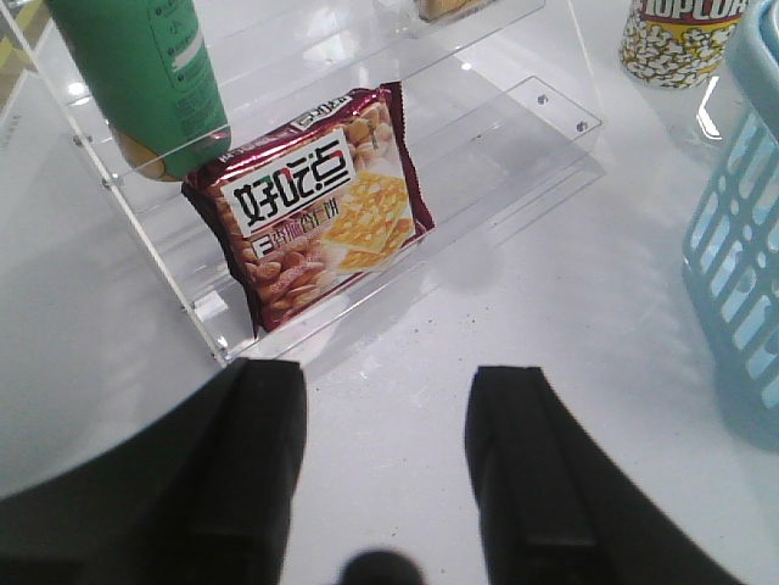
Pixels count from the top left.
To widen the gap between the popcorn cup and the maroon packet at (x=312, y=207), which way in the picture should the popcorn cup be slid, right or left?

right

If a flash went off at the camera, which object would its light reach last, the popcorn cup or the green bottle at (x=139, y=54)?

the popcorn cup

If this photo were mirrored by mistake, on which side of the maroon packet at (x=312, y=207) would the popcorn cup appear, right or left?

left

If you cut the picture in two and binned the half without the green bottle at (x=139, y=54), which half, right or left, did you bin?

right

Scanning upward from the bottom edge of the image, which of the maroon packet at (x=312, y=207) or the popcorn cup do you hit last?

the popcorn cup

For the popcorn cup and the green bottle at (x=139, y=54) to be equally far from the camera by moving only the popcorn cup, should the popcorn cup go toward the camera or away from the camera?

toward the camera

